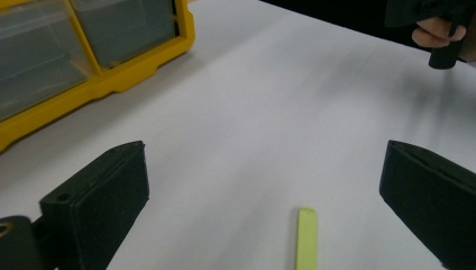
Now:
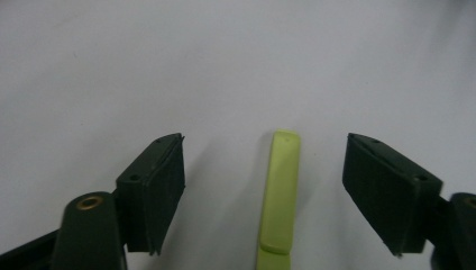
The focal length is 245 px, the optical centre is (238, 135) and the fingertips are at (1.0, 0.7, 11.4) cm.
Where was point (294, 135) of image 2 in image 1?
[313, 210]
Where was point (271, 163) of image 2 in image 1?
[298, 229]
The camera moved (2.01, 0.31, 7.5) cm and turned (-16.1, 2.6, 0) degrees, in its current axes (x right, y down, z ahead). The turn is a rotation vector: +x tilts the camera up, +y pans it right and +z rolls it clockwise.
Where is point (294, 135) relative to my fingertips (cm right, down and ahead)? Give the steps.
Same point in image 1: (313, 210)
Lens distortion: small
Without the rotation = (313, 210) rotated by (16.1, -2.6, 0) degrees = (298, 138)
Disparity in x = 298 − 294 = 4 px, too small to triangulate
Depth ≈ 12.0 cm
Right of the camera = (x − centre x) × depth / focal length = (294 − 238) × 12.0 / 245 = 2.7 cm
Down from the camera = (y − centre y) × depth / focal length = (135 − 135) × 12.0 / 245 = 0.0 cm
Offset = (right, down, depth) − fingertips = (2.7, 0.0, 12.0) − (1.0, 0.7, 11.4) = (1.7, -0.7, 0.6) cm
If I closed now, would that point be between the fingertips? maybe
